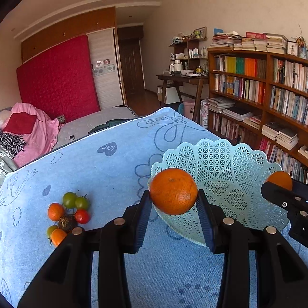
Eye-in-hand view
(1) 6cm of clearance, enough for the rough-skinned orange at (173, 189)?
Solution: yep
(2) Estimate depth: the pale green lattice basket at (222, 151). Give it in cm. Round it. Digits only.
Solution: 28
